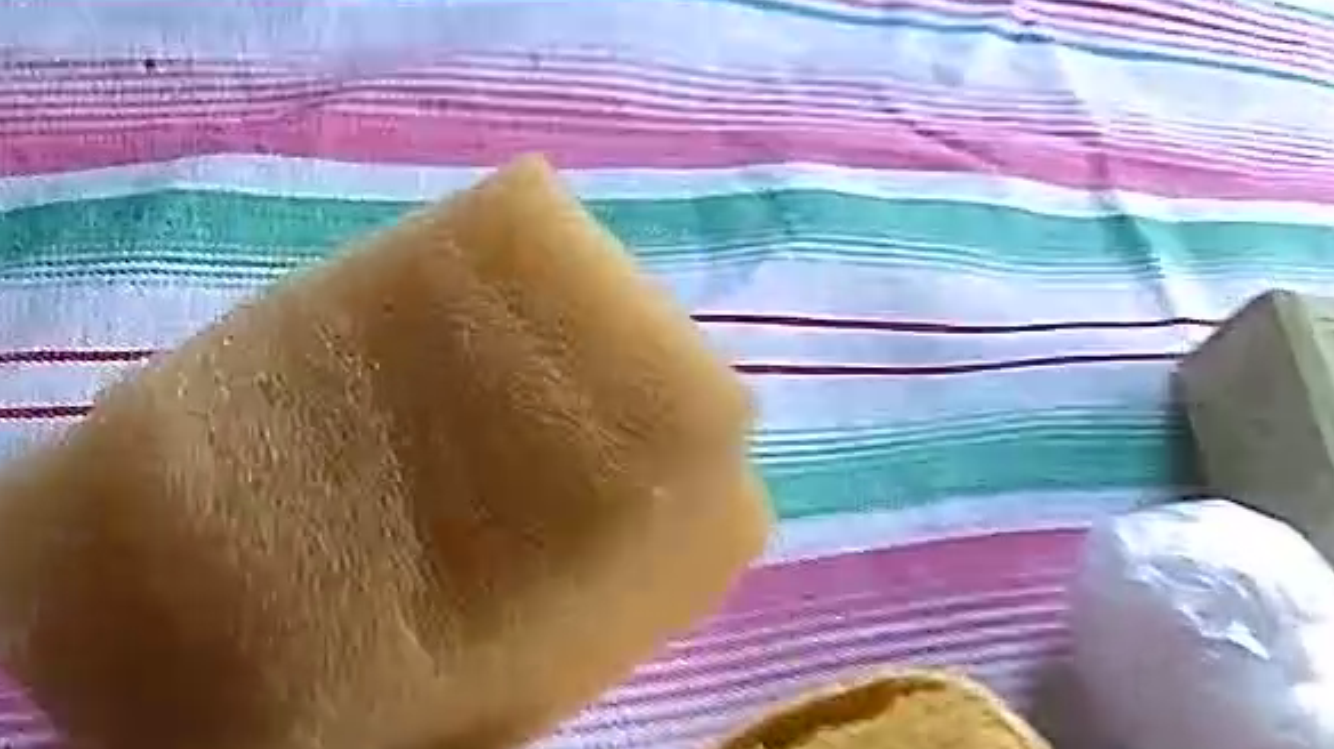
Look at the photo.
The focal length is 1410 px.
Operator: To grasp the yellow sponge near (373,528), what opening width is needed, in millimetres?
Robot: Around 43 millimetres.
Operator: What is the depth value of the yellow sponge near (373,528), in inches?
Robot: Around 4.3 inches.
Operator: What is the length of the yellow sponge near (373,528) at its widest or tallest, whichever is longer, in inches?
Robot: Around 2.4 inches.
